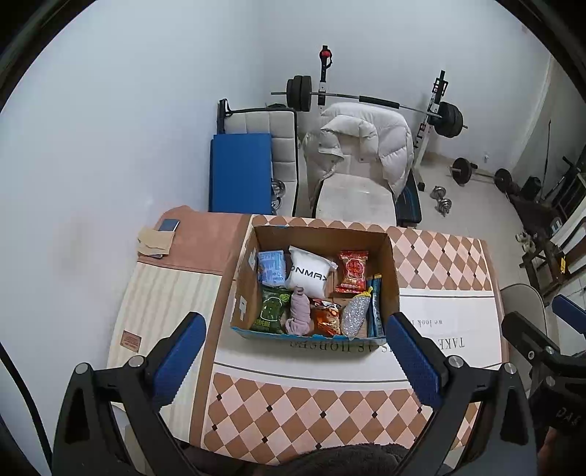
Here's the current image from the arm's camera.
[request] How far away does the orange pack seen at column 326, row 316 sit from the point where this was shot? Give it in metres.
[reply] 0.487 m
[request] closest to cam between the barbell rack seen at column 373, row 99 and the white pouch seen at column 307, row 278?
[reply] The white pouch
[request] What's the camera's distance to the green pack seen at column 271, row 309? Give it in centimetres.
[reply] 48.3 cm
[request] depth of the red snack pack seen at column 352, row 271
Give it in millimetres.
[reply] 542 mm
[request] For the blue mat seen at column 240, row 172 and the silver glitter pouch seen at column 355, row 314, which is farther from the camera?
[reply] The blue mat
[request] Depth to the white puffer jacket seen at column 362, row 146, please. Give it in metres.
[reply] 1.081 m
